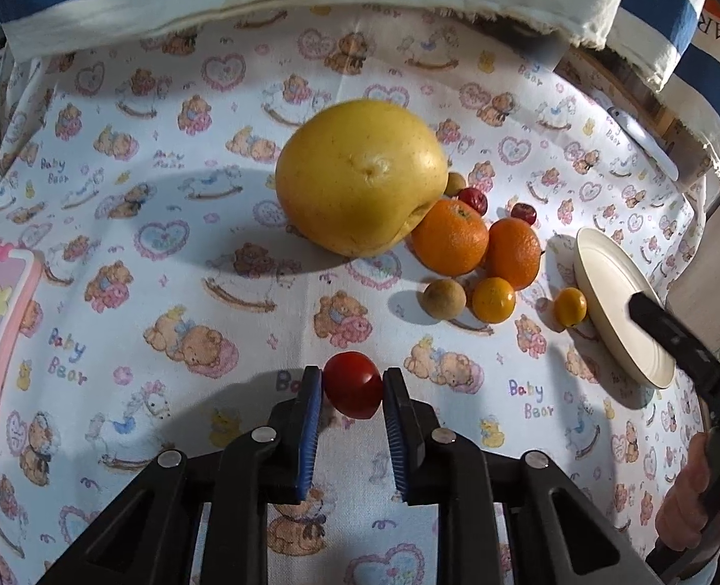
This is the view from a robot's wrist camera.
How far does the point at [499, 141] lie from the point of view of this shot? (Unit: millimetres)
243mm.

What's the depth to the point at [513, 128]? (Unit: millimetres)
231mm.

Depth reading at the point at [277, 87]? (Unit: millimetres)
199mm.

